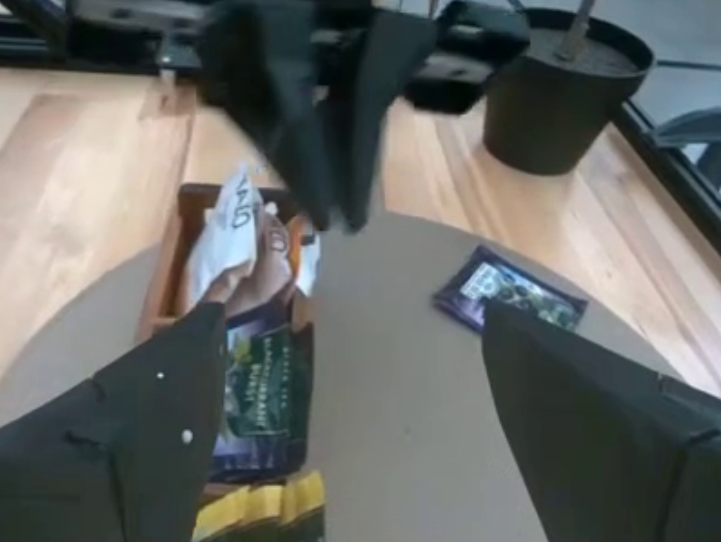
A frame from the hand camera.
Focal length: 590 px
Operator: Suppose the potted plant at (556, 95) were carried across to the other side of the gripper. Would the gripper then be to the right of it, as the camera sees it?
Robot: yes
Operator: In a sideways sweep starting at the far right edge of the camera view, does the gripper line up with the potted plant at (556, 95) before or after its current spot?
Robot: before
Operator: Rotating the picture 90 degrees counterclockwise, which would sit farther right, the potted plant at (556, 95) or the dark tea sachet at (487, 281)?
Robot: the dark tea sachet
